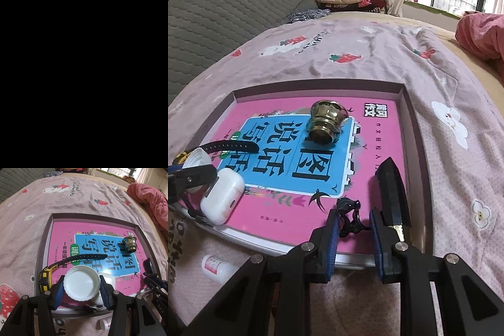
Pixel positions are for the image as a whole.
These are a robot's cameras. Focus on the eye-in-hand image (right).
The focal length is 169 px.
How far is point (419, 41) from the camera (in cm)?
41.5
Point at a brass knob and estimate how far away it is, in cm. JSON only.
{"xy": [327, 123], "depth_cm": 15.8}
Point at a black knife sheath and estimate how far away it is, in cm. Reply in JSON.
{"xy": [391, 187], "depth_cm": 12.9}
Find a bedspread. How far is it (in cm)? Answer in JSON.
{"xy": [453, 94], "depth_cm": 26.5}
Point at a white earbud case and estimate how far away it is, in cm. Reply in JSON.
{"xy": [222, 200], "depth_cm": 12.0}
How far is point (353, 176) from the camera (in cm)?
16.0
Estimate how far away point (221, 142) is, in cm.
16.1
